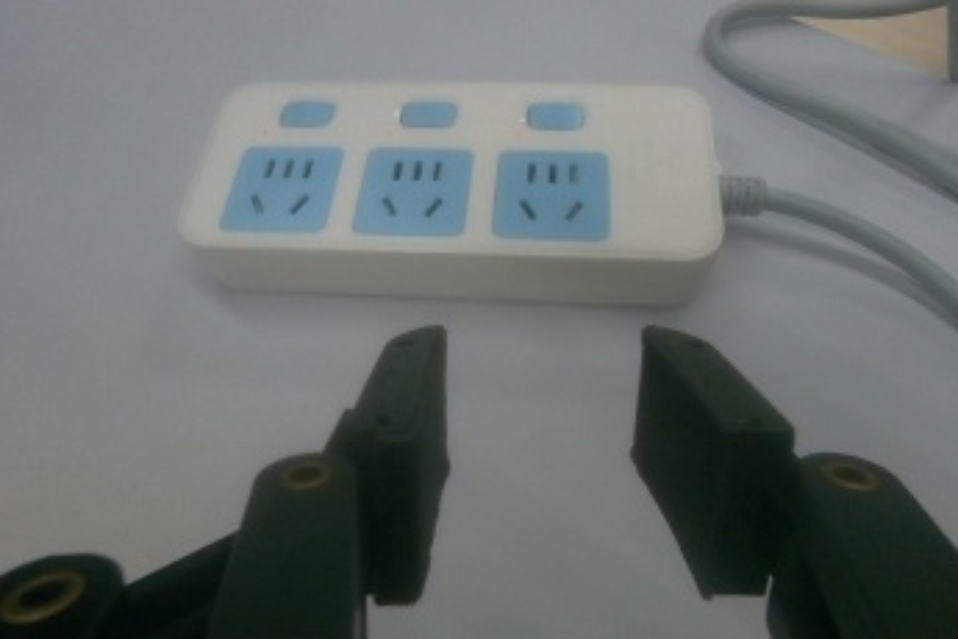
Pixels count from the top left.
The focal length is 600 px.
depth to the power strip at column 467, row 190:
19 cm
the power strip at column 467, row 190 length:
16 cm
